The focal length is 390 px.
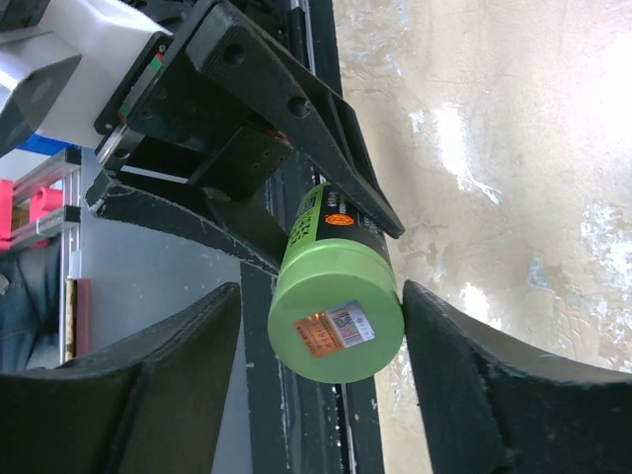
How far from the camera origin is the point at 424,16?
0.340m

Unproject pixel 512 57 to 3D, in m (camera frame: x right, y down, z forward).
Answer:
(0.145, -0.142, 0.295)

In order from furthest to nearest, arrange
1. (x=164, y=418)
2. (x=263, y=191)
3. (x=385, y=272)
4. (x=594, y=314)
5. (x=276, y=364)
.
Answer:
(x=263, y=191)
(x=276, y=364)
(x=594, y=314)
(x=385, y=272)
(x=164, y=418)

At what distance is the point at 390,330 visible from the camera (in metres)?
0.136

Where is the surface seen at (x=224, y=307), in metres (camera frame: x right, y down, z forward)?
(-0.034, 0.022, 0.135)

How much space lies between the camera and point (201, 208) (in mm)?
184

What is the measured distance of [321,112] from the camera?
0.194 m

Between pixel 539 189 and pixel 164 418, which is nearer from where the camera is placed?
pixel 164 418

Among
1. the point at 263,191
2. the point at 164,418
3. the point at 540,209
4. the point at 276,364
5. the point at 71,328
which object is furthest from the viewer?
the point at 71,328

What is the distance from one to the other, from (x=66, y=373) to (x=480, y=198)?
0.968 ft

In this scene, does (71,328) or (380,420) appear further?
(71,328)

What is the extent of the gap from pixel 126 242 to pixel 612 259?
590 millimetres

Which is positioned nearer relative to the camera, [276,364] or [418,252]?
[418,252]

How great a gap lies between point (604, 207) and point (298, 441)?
0.326m

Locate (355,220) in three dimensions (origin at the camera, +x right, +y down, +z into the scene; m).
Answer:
(0.014, -0.010, 0.170)

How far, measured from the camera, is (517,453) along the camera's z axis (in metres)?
0.070

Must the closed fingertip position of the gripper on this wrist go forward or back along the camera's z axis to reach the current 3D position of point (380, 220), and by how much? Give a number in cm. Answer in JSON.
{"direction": "forward", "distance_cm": 3.4}

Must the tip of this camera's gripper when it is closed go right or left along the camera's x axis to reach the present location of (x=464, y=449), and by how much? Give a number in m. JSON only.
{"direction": "right", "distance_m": 0.035}

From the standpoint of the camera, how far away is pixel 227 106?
0.168 meters

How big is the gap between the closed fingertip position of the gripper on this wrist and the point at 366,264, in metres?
0.023

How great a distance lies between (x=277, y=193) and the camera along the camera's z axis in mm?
420

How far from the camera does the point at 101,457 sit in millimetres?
65

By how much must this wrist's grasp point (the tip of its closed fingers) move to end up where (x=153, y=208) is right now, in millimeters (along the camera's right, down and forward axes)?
(-73, -33, 19)

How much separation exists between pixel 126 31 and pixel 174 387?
0.123 meters

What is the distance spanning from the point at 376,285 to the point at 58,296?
31.39 inches

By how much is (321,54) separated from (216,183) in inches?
10.42

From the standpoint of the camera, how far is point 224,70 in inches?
5.34
